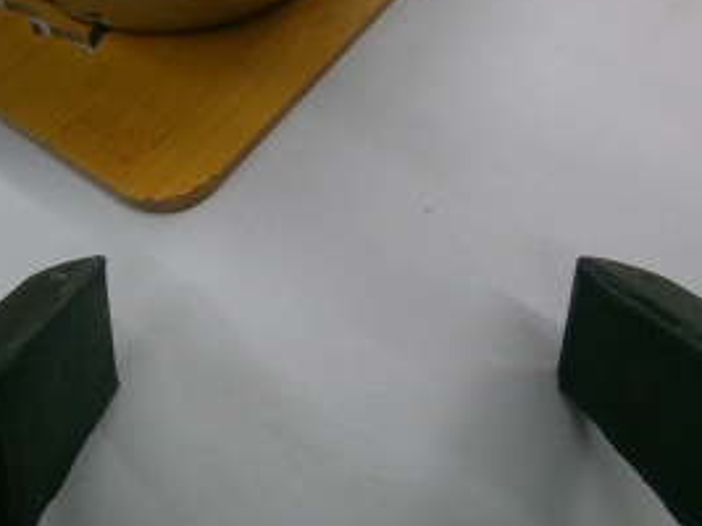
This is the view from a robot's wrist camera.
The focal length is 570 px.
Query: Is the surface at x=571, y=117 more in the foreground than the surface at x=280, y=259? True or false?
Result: false
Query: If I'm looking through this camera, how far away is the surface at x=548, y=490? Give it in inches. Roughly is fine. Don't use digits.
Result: four inches
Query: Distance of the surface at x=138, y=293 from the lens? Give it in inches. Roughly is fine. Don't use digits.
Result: four inches
